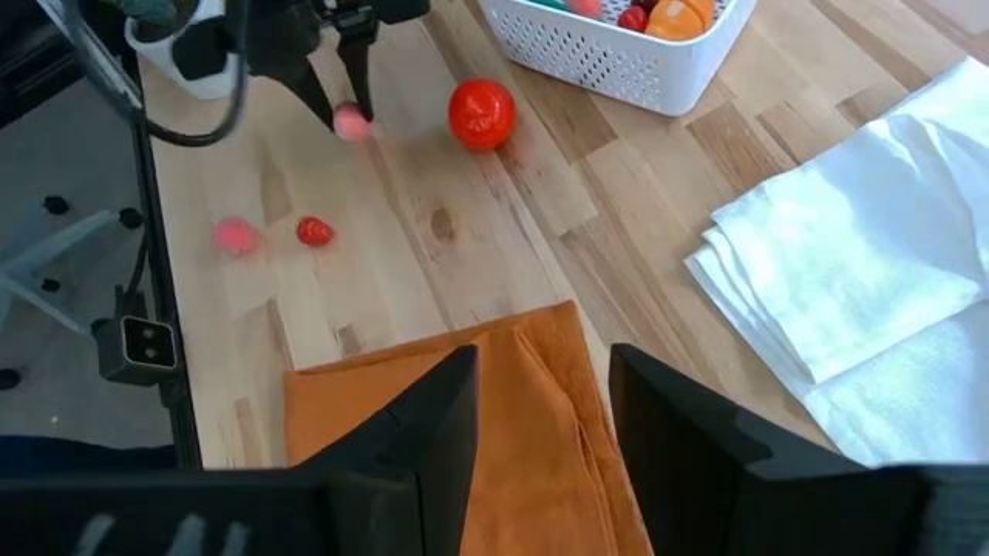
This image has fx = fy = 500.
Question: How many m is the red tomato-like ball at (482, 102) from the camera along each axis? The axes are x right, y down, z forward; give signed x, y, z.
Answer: (-0.017, -0.134, 0.382)

